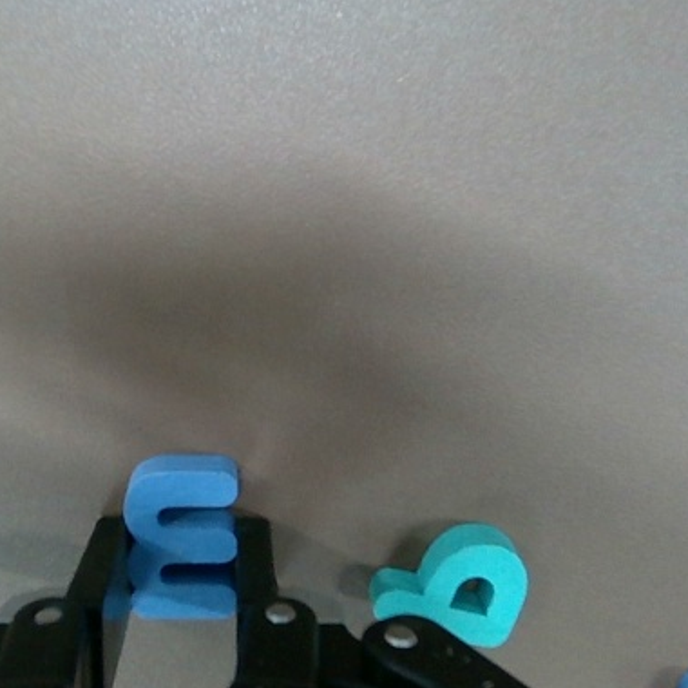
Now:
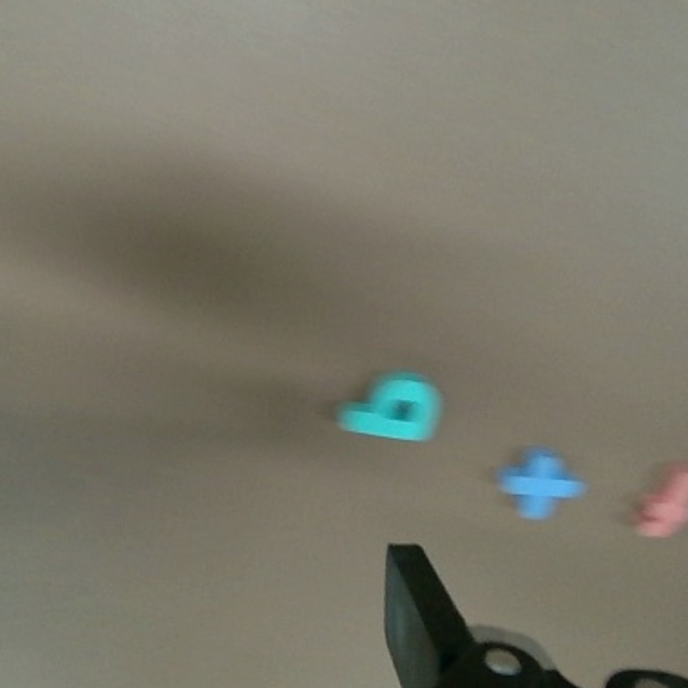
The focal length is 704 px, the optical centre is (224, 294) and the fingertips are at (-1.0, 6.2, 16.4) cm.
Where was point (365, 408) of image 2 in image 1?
[415, 587]
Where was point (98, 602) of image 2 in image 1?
out of view
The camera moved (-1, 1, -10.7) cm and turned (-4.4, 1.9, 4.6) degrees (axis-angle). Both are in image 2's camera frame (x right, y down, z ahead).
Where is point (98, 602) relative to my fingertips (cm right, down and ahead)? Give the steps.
In image 1: out of view, so can't triangulate
Estimated depth ≈ 29.9 cm
Right of the camera = (x - centre x) * depth / focal length = (98 - 224) * 29.9 / 704 = -5.4 cm
Down from the camera = (y - centre y) * depth / focal length = (602 - 294) * 29.9 / 704 = 13.1 cm
Offset = (right, down, depth) - fingertips = (-5.4, 13.1, 29.9) - (-1.0, 6.2, 16.4) = (-4.4, 6.9, 13.5) cm
Would the fingertips close on that exact spot? no
